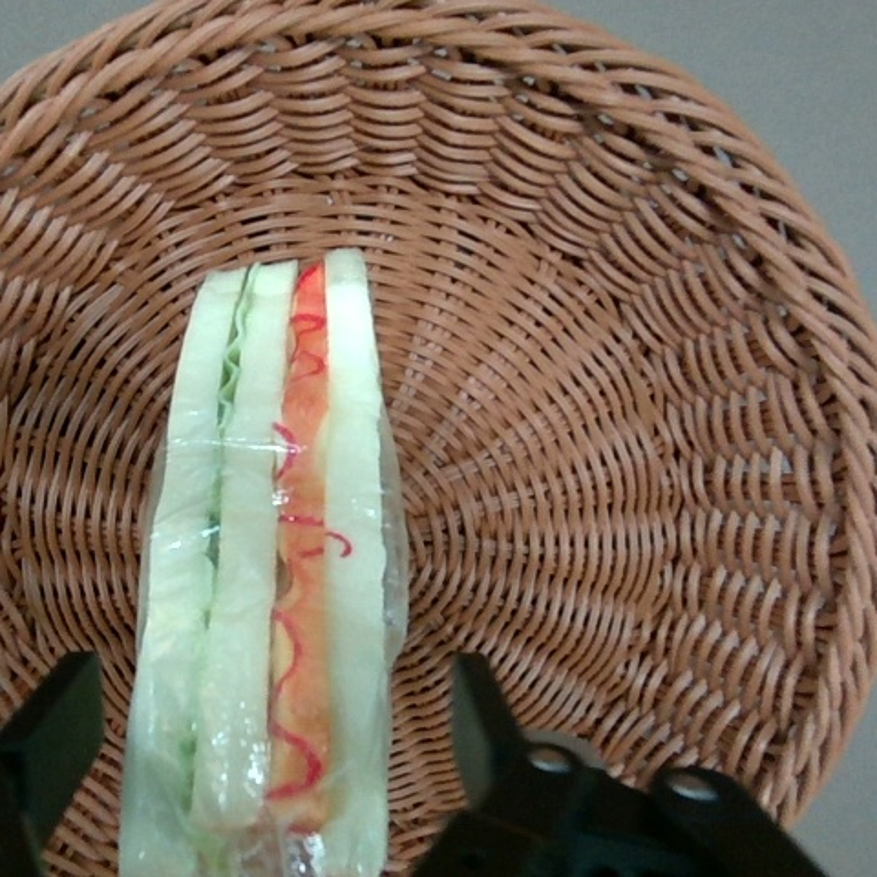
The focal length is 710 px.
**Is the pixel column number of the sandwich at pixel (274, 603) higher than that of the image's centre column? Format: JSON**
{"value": "no"}

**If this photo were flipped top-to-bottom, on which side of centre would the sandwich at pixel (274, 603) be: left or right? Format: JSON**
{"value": "left"}

